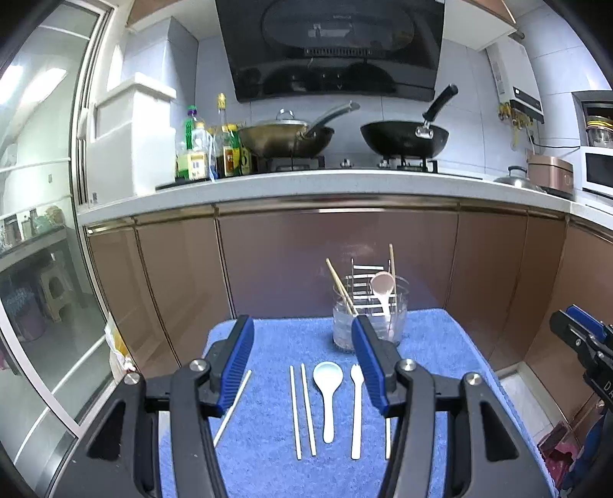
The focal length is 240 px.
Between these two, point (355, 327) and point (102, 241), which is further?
point (102, 241)

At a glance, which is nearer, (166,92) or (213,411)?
(213,411)

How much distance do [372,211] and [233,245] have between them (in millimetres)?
304

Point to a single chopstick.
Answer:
[241, 389]

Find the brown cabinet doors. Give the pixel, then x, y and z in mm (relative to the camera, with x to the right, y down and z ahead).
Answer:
[291, 261], at (-26, 7, 507)

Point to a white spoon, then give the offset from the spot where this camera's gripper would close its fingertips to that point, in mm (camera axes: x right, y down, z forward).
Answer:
[328,395], offset (39, 183, 196)

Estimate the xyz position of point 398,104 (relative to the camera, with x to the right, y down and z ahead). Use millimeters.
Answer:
(423, -684, 824)

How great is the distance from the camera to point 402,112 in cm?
83.6

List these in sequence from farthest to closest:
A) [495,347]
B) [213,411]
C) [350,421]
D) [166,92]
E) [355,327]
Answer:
[495,347]
[166,92]
[350,421]
[355,327]
[213,411]

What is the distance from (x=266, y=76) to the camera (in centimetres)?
72.8

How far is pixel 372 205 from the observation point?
45.5cm

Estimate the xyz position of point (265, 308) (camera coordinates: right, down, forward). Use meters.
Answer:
(-0.091, 0.121, 0.554)

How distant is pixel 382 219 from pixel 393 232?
0.125 ft

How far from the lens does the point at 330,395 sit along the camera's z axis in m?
0.326

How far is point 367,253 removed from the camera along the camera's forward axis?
1.618 ft

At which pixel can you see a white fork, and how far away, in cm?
[357,410], 29.7 cm

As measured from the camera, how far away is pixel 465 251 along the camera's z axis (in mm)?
480

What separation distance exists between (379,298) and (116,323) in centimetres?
85.6

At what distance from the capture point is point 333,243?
0.489 meters

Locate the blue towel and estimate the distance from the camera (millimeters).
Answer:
(268,345), 465 millimeters

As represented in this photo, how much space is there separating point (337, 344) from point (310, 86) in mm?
936

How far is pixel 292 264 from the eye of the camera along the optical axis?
20.07 inches

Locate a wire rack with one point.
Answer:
(367, 285)
